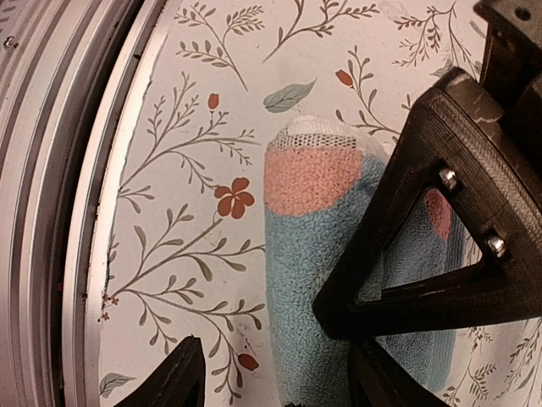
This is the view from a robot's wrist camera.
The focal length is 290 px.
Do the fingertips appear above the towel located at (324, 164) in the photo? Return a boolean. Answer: false
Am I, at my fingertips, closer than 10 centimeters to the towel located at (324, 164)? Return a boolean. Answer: true
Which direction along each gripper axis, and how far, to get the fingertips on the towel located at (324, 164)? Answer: 1.6 centimeters right, 5.8 centimeters up, 2.8 centimeters forward
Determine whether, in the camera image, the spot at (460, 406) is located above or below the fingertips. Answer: below
